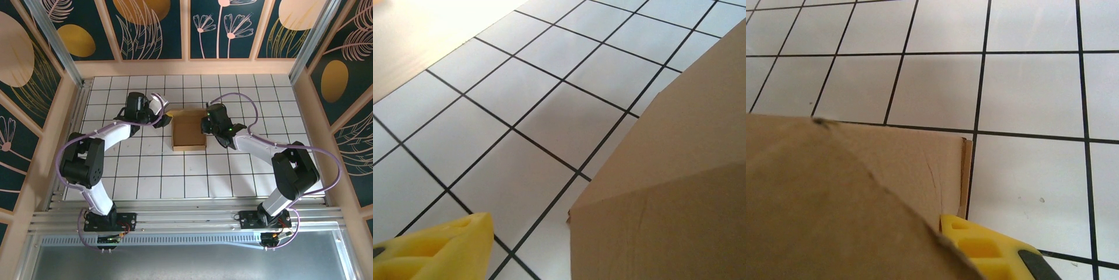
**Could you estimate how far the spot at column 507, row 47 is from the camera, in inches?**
14.7 inches.

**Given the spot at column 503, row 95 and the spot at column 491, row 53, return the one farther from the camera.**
The spot at column 491, row 53.

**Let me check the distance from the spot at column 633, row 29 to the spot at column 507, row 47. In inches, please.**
8.1 inches.

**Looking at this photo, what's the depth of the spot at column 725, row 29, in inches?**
13.6 inches.

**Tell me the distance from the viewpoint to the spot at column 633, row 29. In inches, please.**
14.6 inches.

